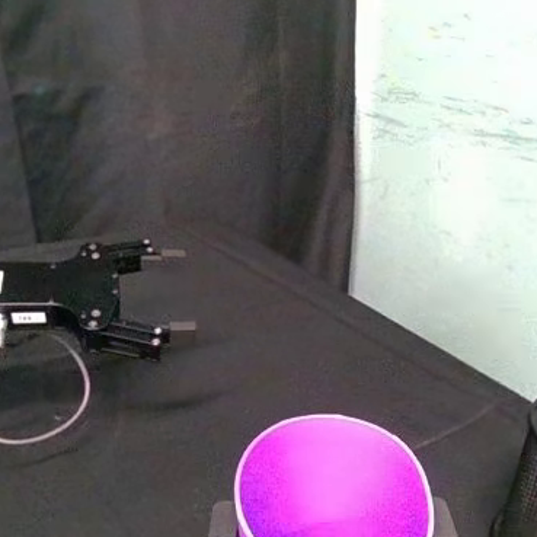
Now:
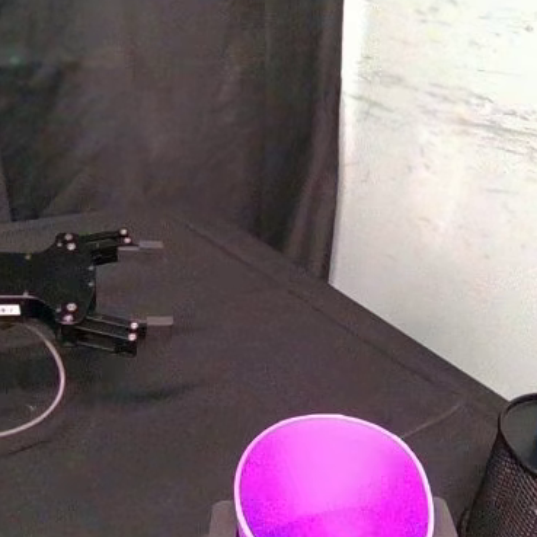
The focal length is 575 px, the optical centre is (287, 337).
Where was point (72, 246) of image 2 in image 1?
[96, 255]
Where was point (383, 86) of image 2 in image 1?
[398, 103]
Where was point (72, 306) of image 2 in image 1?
[96, 312]
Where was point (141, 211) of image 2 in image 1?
[163, 231]
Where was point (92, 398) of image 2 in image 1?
[117, 406]
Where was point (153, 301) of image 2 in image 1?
[176, 310]
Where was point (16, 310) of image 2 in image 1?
[42, 318]
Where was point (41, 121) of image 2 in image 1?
[65, 145]
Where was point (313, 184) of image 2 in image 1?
[332, 201]
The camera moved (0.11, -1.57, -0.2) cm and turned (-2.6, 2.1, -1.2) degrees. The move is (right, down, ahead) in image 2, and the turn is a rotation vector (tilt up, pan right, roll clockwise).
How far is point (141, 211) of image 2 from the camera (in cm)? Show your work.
Same point in image 1: (163, 231)
Lens distortion: small
With the camera's turn undone = (163, 231) rotated by (2.6, -2.1, 1.2) degrees = (142, 200)
Disparity in y = 200 - 211 = -11 px
Pixels from centre = 200 - 337 = -137 px
Depth = (focal length * move down - pixels from centre * move ahead) / disparity = (575 * (-1.57) - (-137) * (-0.2)) / (-11) = (-902.75 - 27.4) / (-11) = -930.15 / (-11) = 84.6 cm
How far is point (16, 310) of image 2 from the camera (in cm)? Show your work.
Same point in image 1: (42, 318)
Lens distortion: small
With the camera's turn undone = (42, 318) rotated by (2.6, -2.1, 1.2) degrees = (17, 286)
Disparity in y = 286 - 310 = -24 px
Pixels from centre = 286 - 337 = -51 px
Depth = (focal length * move down - pixels from centre * move ahead) / disparity = (575 * (-1.57) - (-51) * (-0.2)) / (-24) = (-902.75 - 10.2) / (-24) = -912.95 / (-24) = 38.0 cm
